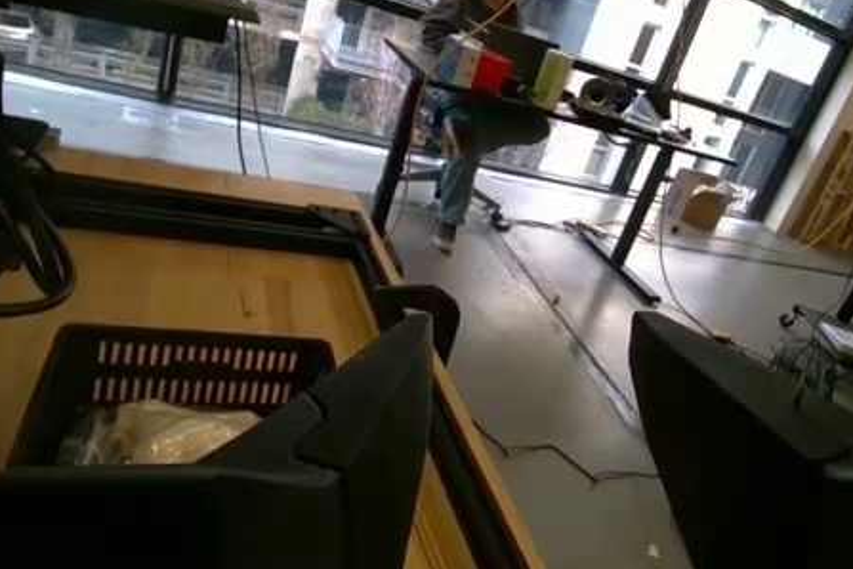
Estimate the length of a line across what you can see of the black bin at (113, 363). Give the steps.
Real size ≈ 15.0 cm
Edges: (29, 402), (302, 338)
Apparent size = √((302 − 29)² + (402 − 338)²) = 280 px
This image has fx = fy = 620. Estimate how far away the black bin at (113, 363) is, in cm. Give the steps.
Distance = focal length × real size / apparent size = 620 × 15.0 / 280 = 33.2 cm
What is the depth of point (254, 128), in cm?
341.0
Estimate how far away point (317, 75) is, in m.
3.49
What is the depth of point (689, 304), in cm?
318.9
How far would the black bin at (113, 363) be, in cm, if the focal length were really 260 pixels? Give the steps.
Distance = focal length × real size / apparent size = 260 × 15.0 / 280 = 13.9 cm
